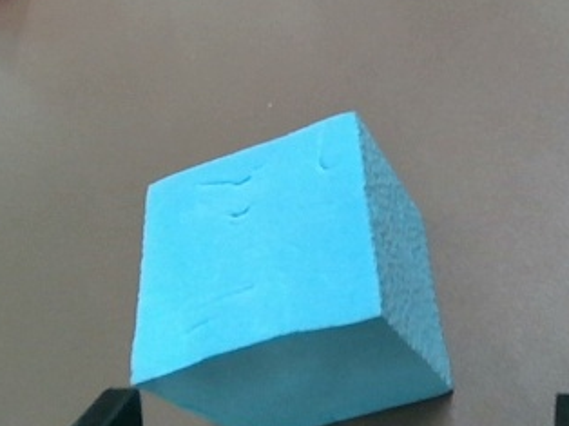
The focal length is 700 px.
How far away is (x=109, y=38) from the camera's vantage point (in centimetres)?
36.2

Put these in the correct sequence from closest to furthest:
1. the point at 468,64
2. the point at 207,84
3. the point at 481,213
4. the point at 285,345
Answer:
1. the point at 285,345
2. the point at 481,213
3. the point at 468,64
4. the point at 207,84

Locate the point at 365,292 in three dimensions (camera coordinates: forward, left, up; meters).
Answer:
(0.158, -0.018, -0.018)

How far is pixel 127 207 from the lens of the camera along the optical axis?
294 millimetres

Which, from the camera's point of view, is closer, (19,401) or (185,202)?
(185,202)

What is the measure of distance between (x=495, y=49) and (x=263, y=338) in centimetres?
14.8

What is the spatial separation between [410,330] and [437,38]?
0.137m

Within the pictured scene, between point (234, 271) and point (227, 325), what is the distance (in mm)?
14

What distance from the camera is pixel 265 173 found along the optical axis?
18.9cm

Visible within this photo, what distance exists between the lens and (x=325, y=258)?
168mm

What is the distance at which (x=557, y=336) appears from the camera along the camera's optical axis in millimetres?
190

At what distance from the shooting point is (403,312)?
0.170 metres

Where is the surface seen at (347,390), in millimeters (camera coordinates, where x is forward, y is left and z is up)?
(188, -17, -46)

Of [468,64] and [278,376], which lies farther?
[468,64]

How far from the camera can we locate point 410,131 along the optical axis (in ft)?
0.815

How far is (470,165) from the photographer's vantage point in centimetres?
23.0

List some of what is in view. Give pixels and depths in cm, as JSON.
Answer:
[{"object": "block", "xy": [289, 280], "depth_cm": 16.9}]

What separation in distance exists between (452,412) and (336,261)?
6.3 centimetres
